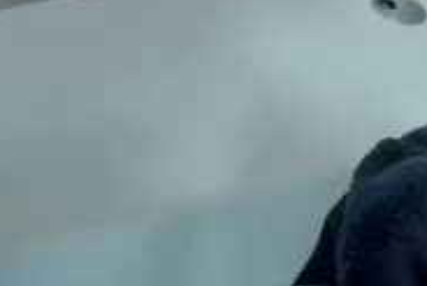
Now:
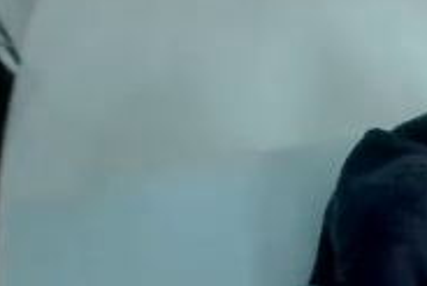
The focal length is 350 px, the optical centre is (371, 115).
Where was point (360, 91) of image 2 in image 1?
[225, 150]
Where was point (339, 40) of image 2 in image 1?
[210, 87]
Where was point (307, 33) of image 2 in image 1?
[172, 81]
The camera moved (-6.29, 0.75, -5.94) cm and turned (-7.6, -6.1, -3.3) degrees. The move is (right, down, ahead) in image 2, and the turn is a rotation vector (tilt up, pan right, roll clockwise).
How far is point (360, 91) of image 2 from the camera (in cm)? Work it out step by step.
Same point in image 1: (225, 150)
Lens distortion: too large to triangulate
Estimated depth: about 28.7 cm
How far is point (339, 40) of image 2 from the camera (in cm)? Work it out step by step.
Same point in image 1: (210, 87)
Lens distortion: too large to triangulate
Estimated depth: about 31.5 cm
